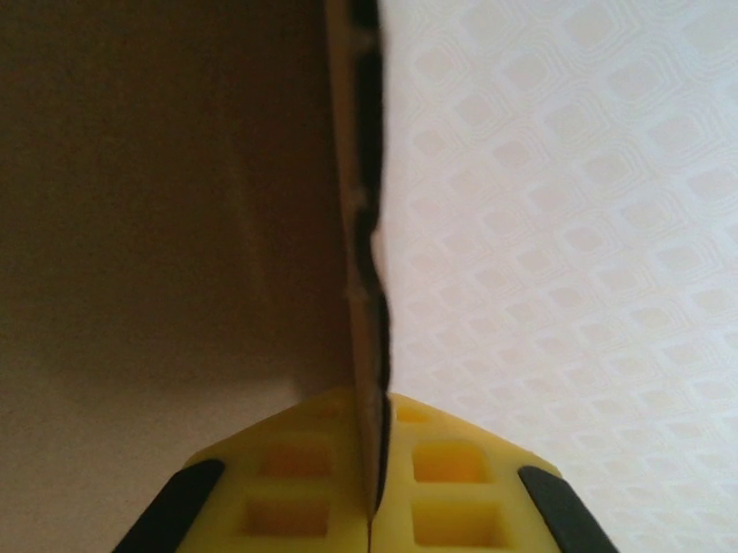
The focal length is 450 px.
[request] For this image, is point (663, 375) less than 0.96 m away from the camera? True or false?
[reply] True
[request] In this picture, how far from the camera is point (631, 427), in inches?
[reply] 18.7 in
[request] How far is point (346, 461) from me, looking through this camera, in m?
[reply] 0.066 m
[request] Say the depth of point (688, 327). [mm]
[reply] 385 mm
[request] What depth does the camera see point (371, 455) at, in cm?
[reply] 6.8 cm
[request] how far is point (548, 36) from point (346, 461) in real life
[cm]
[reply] 33.8 cm
